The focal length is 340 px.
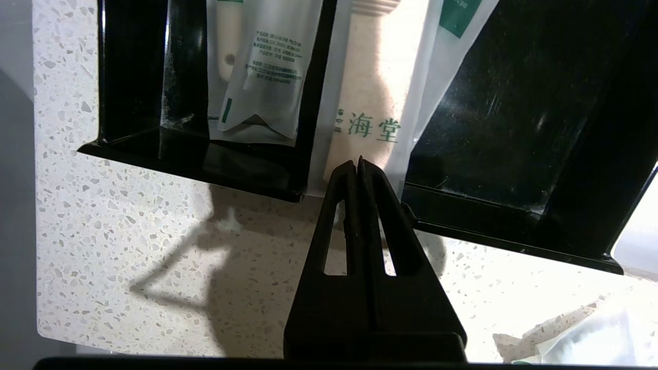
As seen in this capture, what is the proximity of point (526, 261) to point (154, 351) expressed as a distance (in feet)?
0.757

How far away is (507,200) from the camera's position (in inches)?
6.54

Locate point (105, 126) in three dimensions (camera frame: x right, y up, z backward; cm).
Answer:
(-8.2, 2.3, -12.3)

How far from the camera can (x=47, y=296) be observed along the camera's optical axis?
202 millimetres

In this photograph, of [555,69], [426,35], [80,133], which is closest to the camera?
[426,35]

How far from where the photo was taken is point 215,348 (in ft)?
0.683

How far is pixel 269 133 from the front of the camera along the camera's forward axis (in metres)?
0.155

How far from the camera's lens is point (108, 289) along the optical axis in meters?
0.199

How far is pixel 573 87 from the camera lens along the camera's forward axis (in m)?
0.150

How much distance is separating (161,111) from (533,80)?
0.571 ft

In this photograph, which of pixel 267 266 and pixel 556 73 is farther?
pixel 267 266

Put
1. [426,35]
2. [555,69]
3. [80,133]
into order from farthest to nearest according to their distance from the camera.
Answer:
[80,133] > [555,69] > [426,35]

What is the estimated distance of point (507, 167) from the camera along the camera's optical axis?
16.2 cm

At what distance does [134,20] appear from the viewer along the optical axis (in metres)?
0.129

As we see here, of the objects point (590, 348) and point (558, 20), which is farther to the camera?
point (590, 348)

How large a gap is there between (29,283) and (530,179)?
0.957ft

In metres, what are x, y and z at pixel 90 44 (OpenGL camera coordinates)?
(-0.115, 0.069, -0.161)

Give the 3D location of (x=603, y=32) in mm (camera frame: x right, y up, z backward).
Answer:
(119, 67, -142)

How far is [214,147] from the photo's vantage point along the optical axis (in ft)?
0.512

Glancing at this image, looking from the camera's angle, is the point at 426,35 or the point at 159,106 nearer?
the point at 426,35

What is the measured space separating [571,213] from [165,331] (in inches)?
9.18

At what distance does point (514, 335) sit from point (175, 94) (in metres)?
0.231

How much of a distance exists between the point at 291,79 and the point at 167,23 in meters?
0.066
